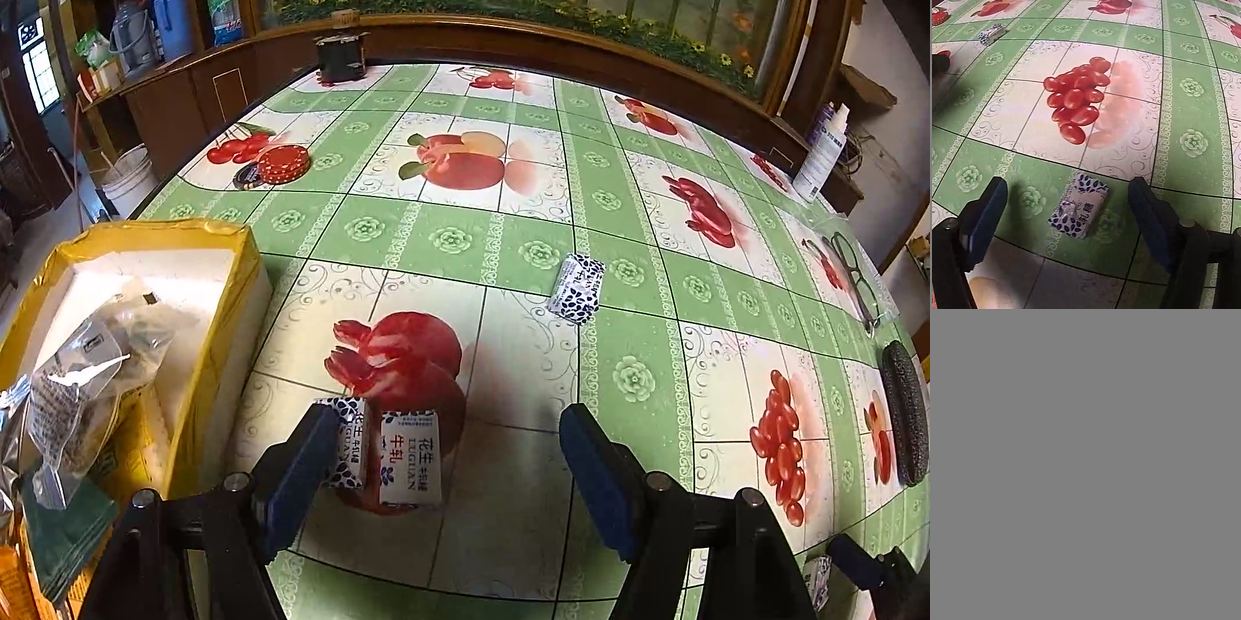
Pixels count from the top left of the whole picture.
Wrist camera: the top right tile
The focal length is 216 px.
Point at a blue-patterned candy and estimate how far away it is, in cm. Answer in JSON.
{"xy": [1079, 210], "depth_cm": 10.3}
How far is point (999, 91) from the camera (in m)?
0.185
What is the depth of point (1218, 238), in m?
0.060
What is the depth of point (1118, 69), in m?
0.184
